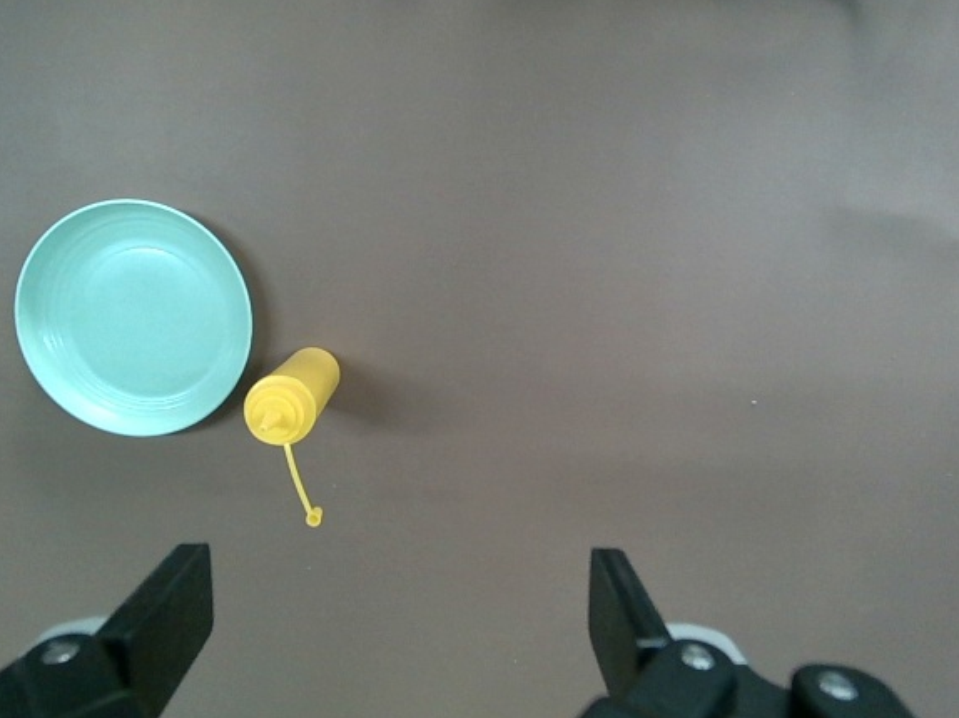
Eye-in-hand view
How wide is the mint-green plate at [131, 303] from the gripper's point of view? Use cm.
approximately 20.1 centimetres
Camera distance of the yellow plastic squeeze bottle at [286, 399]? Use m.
approximately 0.423 metres
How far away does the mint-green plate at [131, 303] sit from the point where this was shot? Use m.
approximately 0.560 metres
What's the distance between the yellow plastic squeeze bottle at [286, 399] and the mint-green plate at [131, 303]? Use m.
approximately 0.229 metres
